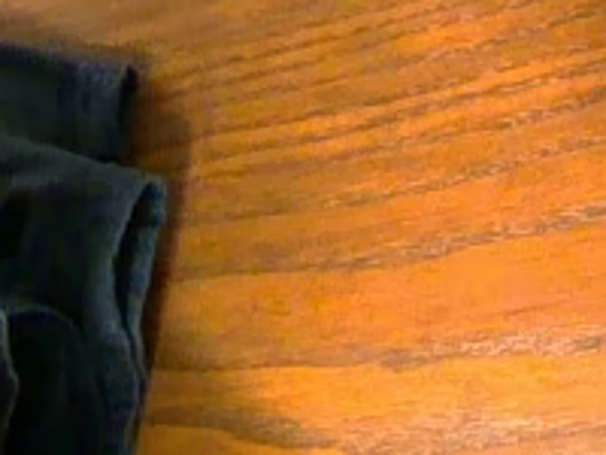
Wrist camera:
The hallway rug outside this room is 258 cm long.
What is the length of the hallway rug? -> The hallway rug is 258 cm long.
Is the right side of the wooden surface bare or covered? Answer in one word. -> Bare
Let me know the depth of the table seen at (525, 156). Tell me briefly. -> About 0.235 meters.
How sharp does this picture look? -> Rather blurry and low-resolution
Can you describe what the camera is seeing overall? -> A close view shows a warm orange-brown wooden surface with dark grain lines running across it. Dark bluish fabric, possibly clothing, lies along the left edge, and the rest of the wood is empty with some glare toward the lower right.
